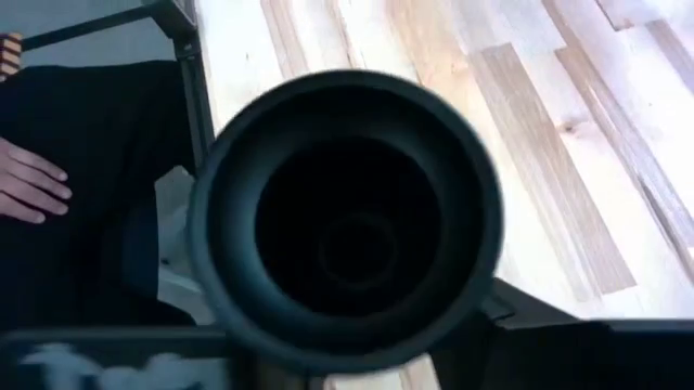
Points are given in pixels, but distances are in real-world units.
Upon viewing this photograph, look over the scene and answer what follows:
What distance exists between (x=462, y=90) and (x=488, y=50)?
0.047 metres

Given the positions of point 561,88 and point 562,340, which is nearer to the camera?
point 562,340

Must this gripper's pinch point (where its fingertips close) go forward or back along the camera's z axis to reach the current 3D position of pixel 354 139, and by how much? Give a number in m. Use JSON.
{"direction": "back", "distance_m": 0.030}

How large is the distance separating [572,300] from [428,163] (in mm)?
235

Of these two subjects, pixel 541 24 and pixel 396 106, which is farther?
pixel 541 24

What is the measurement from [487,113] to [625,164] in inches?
4.29

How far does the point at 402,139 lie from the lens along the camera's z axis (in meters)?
0.074

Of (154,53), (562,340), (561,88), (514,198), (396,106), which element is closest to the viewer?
(562,340)

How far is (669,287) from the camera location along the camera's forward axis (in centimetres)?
24.1

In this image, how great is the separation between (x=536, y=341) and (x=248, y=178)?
0.057m

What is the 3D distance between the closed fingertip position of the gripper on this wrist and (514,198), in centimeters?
19.9

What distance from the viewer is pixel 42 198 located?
1.629 feet

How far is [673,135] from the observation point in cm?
27.0

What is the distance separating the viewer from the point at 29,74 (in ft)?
1.919

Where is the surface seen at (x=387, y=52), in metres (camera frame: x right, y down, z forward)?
(0.037, -0.126, 0.315)

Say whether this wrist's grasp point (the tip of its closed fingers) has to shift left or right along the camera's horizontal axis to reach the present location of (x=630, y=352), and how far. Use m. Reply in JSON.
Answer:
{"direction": "right", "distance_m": 0.018}

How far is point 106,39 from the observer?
1.454 meters

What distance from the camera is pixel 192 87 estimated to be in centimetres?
32.3

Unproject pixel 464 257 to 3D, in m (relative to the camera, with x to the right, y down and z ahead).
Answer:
(0.021, 0.011, 0.063)

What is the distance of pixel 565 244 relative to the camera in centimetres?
25.5

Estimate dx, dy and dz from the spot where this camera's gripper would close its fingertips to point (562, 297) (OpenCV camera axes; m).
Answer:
(0.141, 0.054, 0.136)

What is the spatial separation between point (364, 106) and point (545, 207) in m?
0.244

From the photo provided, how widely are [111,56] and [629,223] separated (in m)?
1.747

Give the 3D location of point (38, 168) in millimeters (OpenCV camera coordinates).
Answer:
(-442, -36, 502)

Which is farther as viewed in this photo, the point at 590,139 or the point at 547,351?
the point at 590,139

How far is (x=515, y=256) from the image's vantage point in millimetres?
256

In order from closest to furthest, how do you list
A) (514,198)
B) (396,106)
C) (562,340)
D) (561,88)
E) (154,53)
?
(562,340)
(396,106)
(514,198)
(561,88)
(154,53)
